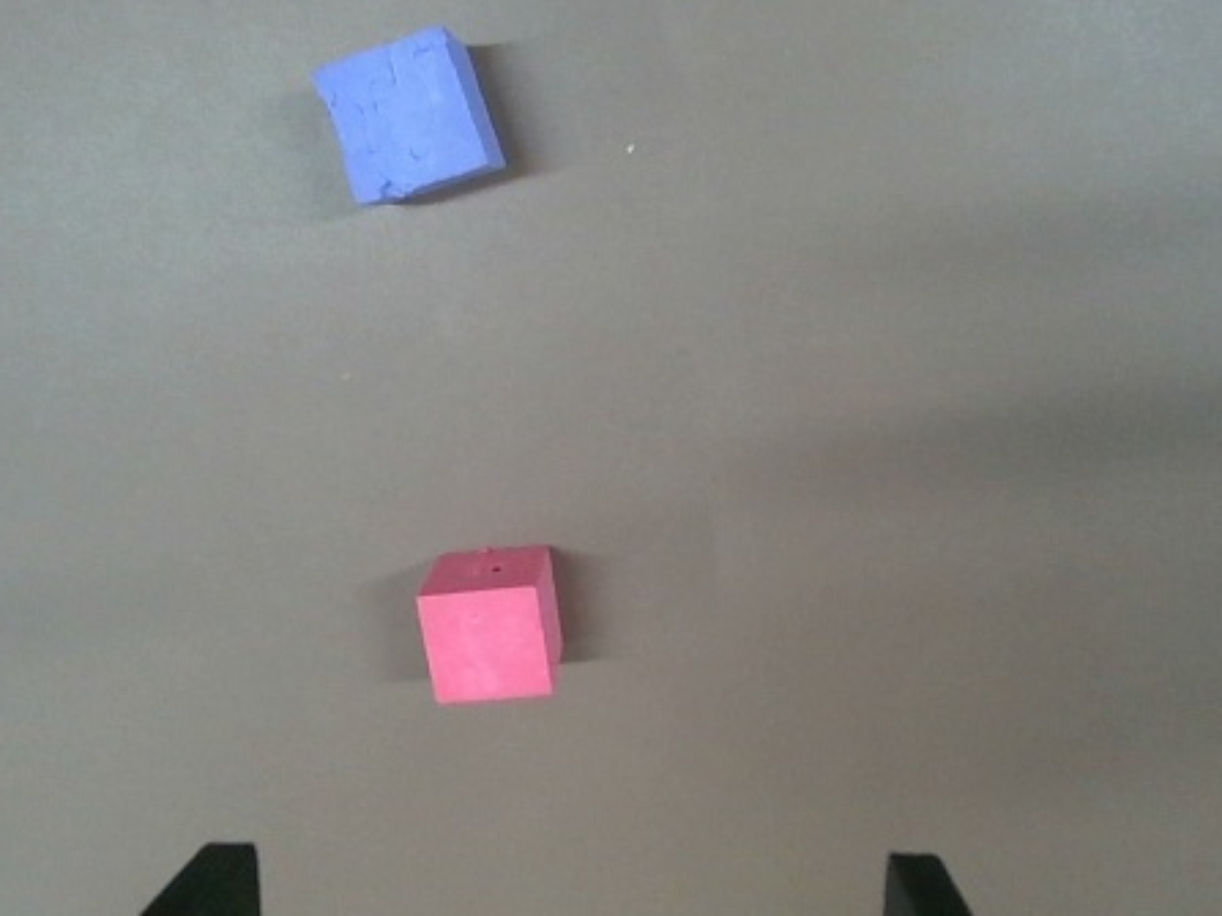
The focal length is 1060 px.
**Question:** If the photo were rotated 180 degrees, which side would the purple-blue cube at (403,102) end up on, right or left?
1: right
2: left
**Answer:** 1

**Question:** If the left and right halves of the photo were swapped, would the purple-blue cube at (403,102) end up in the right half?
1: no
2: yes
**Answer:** 2

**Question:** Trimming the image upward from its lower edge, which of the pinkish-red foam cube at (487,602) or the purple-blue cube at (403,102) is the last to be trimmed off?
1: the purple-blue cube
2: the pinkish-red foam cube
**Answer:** 1

